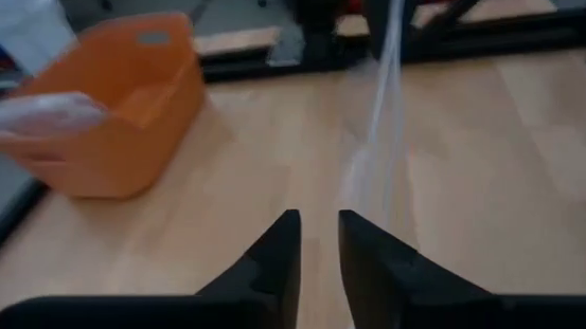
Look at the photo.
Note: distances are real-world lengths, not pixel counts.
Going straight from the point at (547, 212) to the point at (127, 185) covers 17.1 inches.
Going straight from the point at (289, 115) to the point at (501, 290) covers 12.4 inches.
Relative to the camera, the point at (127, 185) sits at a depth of 15.8 inches.
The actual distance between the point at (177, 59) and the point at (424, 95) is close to 14.7 inches.
